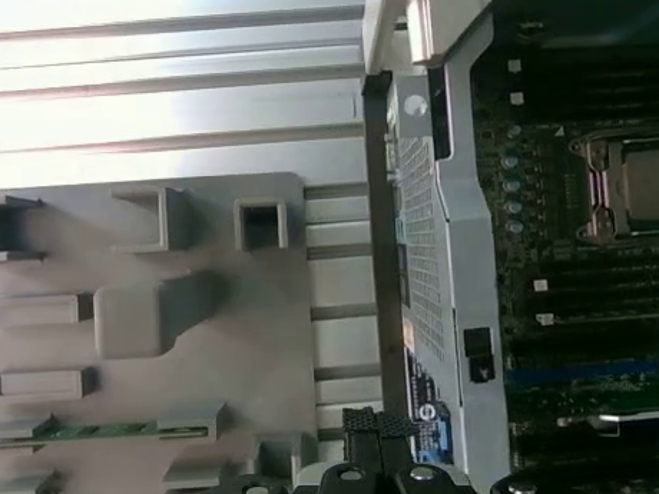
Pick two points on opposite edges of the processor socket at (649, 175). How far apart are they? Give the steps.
True size ≈ 7.1 cm
Edge pixels: (646, 128), (655, 239)
Apparent size = √((655 − 646)² + (239 − 128)²) = 111 px
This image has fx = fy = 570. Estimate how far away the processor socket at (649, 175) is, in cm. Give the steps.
Distance from the camera = focal length × true size ÷ apparent size = 570 × 7.1 ÷ 111 = 36.5 cm
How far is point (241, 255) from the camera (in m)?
0.366
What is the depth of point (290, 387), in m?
0.365
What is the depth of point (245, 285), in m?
0.366
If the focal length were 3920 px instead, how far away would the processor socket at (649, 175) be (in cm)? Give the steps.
Distance from the camera = focal length × true size ÷ apparent size = 3920 × 7.1 ÷ 111 = 250.7 cm
